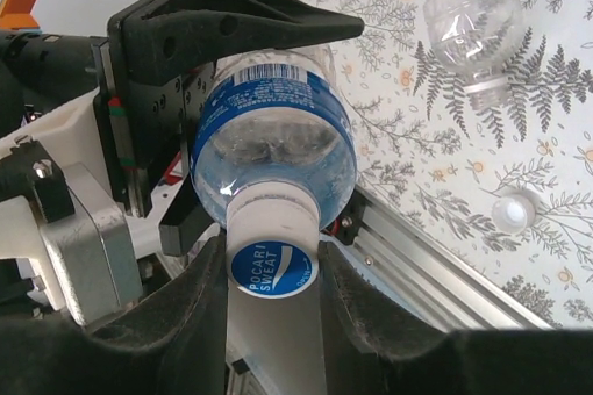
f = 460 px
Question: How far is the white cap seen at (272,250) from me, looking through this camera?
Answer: about 13.2 centimetres

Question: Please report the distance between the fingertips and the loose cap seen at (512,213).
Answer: about 28.6 centimetres

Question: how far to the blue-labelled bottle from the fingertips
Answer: about 3.8 centimetres

